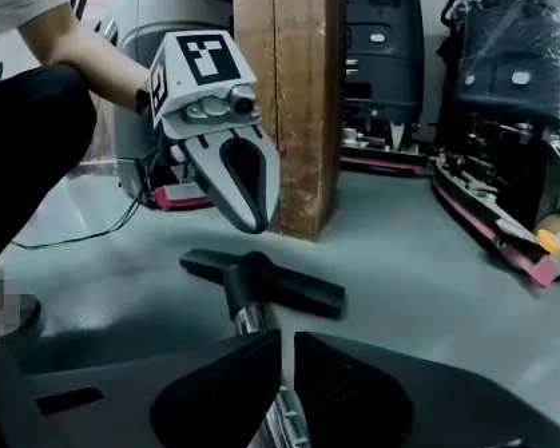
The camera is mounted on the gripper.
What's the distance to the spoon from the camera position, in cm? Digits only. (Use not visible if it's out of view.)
not visible
camera to point 409,170 distance pls
I need it in cm. Digits only.
73.3
I need to know if the shiny metal vacuum wand is closer than 15 cm to the camera. Answer yes or no. (Use not visible if it's out of view.)
No.
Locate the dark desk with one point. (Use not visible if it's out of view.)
not visible
